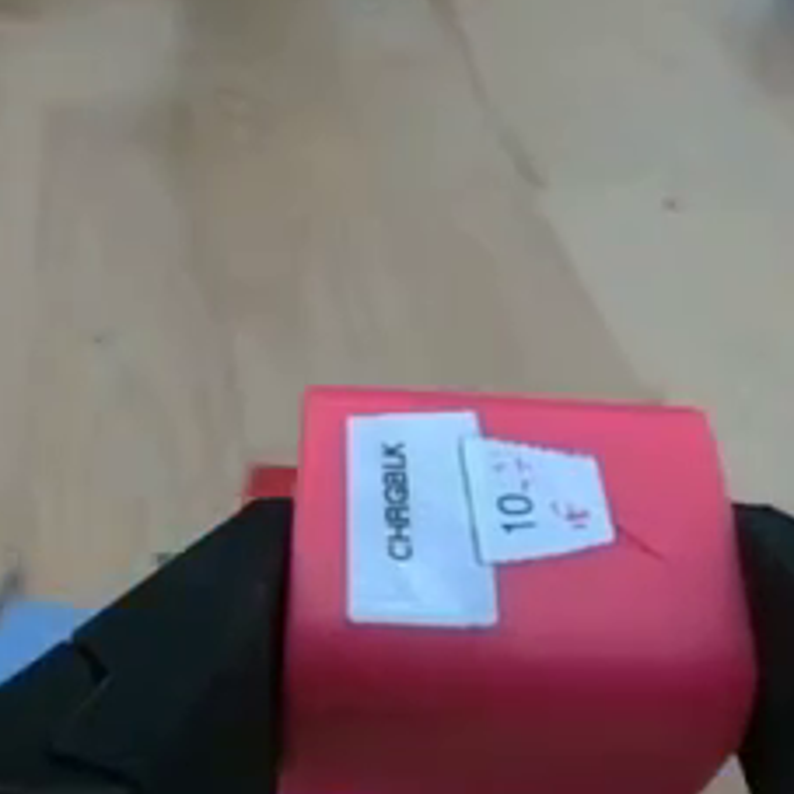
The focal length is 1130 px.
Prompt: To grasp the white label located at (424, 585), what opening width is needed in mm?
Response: 10 mm.

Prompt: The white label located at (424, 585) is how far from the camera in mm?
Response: 92 mm.

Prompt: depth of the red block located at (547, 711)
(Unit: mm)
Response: 91 mm.

